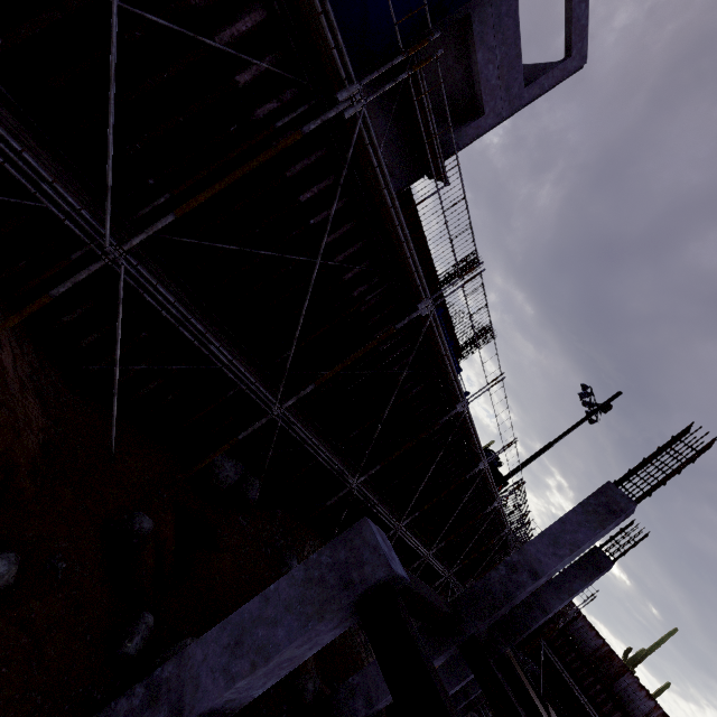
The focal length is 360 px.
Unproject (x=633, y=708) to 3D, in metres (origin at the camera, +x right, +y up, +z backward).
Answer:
(19.83, -25.24, -25.84)

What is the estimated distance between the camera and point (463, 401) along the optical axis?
10.3 metres

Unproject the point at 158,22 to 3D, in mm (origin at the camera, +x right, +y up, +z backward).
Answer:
(-2752, 4618, -4934)

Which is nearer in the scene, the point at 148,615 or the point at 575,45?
the point at 148,615

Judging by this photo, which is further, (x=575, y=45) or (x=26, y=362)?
(x=575, y=45)

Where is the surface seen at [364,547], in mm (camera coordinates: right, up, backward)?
(65, -1980, -3760)

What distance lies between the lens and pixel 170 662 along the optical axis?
3799mm

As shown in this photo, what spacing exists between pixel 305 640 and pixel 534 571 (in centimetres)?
555

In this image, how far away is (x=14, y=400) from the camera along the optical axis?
16.3 ft

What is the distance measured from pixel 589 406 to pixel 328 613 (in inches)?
1039

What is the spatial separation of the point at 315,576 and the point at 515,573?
17.7 feet

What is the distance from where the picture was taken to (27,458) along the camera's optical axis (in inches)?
189

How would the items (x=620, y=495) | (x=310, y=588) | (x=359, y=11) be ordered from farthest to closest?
1. (x=359, y=11)
2. (x=620, y=495)
3. (x=310, y=588)

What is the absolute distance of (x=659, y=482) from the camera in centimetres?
728

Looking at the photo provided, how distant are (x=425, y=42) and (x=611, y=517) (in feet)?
29.2

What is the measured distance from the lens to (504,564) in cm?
738

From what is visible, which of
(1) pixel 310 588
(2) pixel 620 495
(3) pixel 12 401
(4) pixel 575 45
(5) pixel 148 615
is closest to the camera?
(1) pixel 310 588

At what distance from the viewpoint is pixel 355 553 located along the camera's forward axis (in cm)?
375

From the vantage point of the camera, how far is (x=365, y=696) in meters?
6.92

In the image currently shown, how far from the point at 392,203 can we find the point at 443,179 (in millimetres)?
6594

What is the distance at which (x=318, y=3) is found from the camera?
4305 mm

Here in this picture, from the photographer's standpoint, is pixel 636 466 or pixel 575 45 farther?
pixel 575 45

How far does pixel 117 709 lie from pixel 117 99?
7.57 metres
